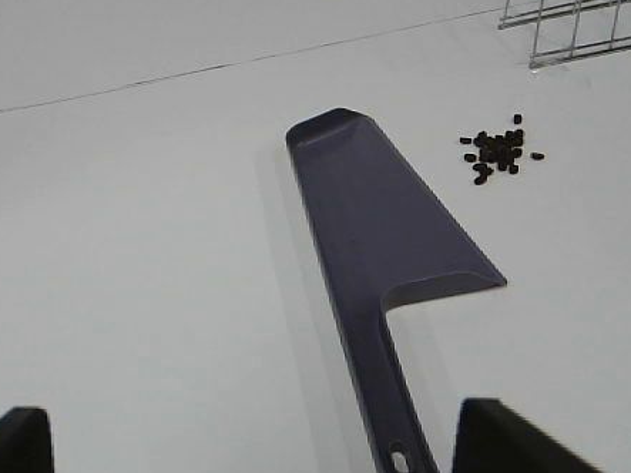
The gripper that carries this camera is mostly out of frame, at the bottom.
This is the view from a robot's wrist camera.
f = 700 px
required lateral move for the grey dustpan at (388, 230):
Right
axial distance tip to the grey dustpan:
35.9 cm
